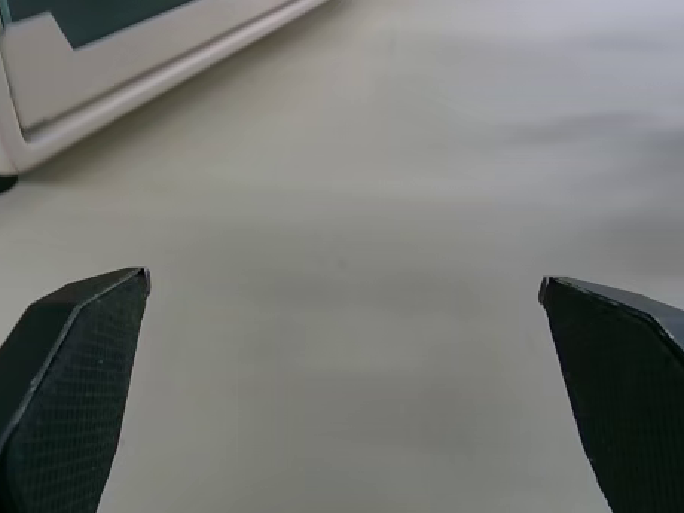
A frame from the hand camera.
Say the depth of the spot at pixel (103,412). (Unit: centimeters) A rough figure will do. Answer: 8 cm
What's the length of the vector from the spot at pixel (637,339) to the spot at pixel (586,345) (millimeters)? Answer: 12 mm
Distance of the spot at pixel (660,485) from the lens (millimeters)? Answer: 72 mm
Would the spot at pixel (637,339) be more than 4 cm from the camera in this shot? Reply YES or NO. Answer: YES
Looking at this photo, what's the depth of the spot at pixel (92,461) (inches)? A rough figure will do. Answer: 3 in
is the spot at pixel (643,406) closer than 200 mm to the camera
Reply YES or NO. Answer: YES
